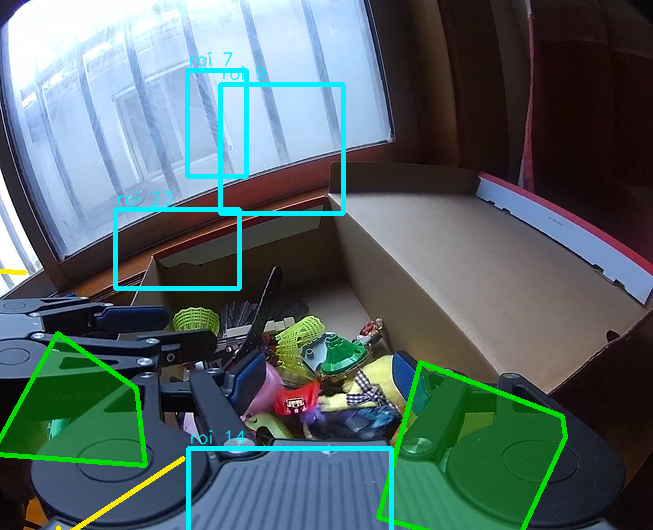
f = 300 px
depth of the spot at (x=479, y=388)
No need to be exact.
~9 cm
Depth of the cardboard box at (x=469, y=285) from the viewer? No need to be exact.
~19 cm
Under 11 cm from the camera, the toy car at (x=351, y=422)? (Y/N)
N
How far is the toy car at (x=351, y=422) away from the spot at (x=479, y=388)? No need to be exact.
~13 cm
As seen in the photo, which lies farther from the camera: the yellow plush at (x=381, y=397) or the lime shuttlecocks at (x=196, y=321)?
the lime shuttlecocks
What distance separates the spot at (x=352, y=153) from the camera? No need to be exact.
~46 cm
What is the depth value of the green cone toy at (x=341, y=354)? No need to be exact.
~25 cm
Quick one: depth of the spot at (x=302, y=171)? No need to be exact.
~46 cm
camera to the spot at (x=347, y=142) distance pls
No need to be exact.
~59 cm
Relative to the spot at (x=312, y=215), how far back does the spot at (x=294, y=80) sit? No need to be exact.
~12 cm
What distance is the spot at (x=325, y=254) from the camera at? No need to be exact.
~41 cm
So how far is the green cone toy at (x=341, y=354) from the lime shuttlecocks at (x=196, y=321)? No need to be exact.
~18 cm
